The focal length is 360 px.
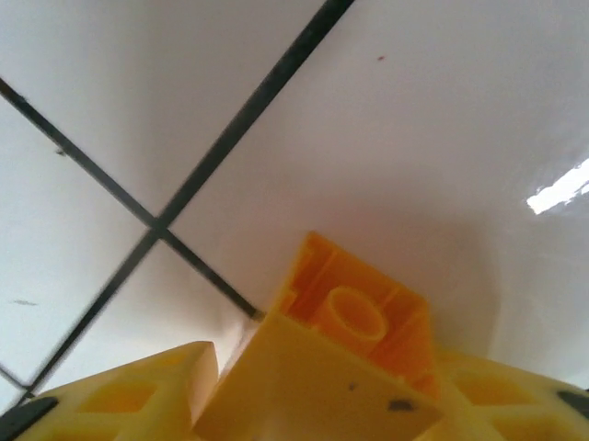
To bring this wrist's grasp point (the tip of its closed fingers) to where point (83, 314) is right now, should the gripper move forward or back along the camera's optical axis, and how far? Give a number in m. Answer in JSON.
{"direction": "forward", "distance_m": 0.019}

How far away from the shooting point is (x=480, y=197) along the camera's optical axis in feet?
0.237

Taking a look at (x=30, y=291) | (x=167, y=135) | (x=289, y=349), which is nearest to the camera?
(x=289, y=349)

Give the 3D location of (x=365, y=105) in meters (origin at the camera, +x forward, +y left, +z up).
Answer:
(0.071, -0.014, 0.023)

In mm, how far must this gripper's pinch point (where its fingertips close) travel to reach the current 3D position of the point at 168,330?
41

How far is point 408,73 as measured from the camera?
67mm

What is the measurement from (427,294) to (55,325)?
4.53 inches

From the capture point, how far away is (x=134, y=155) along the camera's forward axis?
0.284 feet

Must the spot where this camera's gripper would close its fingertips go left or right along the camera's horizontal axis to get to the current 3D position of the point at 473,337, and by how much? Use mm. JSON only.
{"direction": "right", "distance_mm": 40}

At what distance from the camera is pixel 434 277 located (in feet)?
0.266

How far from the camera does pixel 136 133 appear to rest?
8.4cm

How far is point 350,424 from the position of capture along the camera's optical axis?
0.063 meters

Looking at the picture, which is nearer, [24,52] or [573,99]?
[573,99]

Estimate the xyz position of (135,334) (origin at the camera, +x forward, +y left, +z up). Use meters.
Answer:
(0.110, 0.048, -0.034)

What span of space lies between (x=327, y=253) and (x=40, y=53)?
0.262ft

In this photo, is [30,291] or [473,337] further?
[30,291]

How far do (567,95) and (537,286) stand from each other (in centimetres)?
3.8

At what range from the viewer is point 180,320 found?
10.4cm

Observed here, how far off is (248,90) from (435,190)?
0.142ft

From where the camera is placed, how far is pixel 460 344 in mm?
86

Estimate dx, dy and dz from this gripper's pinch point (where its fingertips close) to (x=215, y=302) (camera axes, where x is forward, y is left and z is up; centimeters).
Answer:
(0.5, 2.3, 1.3)

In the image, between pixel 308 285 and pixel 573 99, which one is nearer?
pixel 573 99

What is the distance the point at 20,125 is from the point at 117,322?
0.197ft

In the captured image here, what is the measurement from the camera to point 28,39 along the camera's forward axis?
0.081m

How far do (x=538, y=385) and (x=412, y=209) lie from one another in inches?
1.53

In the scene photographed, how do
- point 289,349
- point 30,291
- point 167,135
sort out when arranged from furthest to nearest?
point 30,291 > point 167,135 > point 289,349

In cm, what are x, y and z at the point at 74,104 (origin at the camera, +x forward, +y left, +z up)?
(8.5, 5.2, 2.8)
